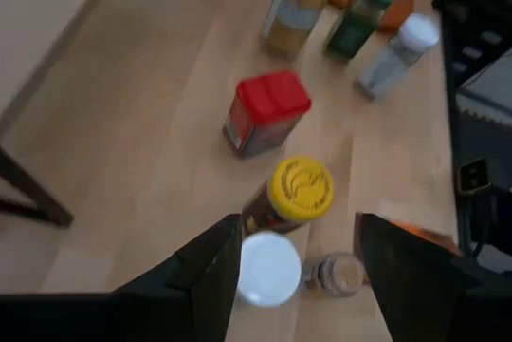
Query: For a time-of-flight sensor at the lens, would the white-lidded jar seen at 416,38 or the yellow lid return its echo earlier? Answer the white-lidded jar seen at 416,38 or the yellow lid.
Result: The yellow lid.
Query: Would it be correct to say the yellow-lidded jar seen at 292,200 sits farther from the lens than the white-lidded jar seen at 416,38?
Result: No.
Query: In a horizontally flipped copy of this photo, which side of the white-lidded jar seen at 416,38 would the yellow lid be on: right or left?
Result: Right.
Query: Trimming a strip off just one side edge, which side, left or right, would you crop to cut out the white-lidded jar seen at 416,38 but keep the yellow-lidded jar seen at 292,200?
Result: Right.
